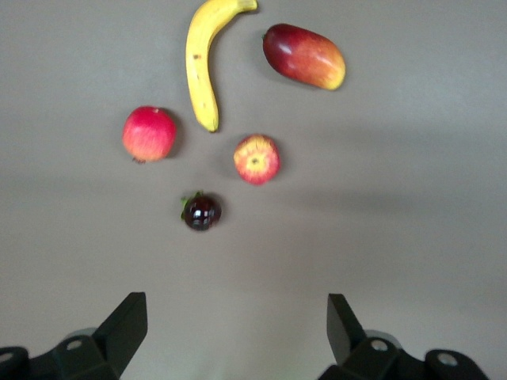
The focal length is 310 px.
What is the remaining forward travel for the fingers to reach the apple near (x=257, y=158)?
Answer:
Roughly 27.6 centimeters ahead of the tips.
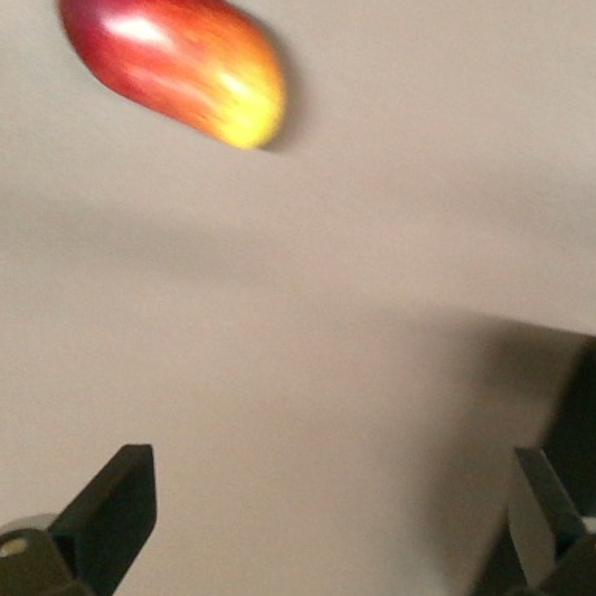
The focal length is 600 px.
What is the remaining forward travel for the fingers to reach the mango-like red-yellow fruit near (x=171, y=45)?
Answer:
Roughly 12.2 centimeters ahead of the tips.
